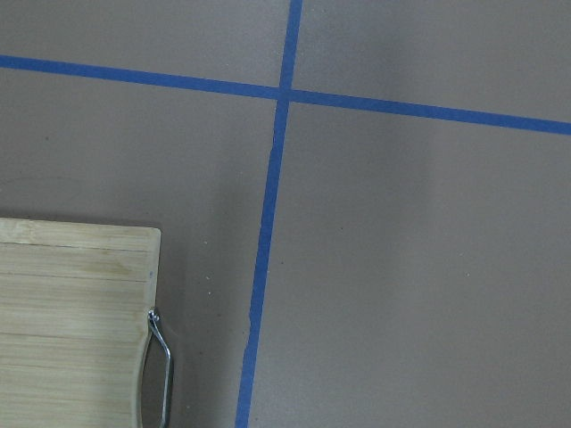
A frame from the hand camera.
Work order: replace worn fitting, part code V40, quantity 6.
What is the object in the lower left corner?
It is a light wooden board with a metal handle on its side.

Could you work out the distance between the surface at [53, 205] and the metal handle near [168, 379]?
about 16.8 cm

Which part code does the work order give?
The part code is V40.

How far does the surface at [276, 192] lie from the point of view of this shot?
about 34.2 cm

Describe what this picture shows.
A grey surface is marked with two crossing blue lines, and part of a pale wooden board with a metal handle is at the lower left.

depth from camera for the metal handle near [168, 379]
about 32.3 cm

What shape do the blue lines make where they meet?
A cross

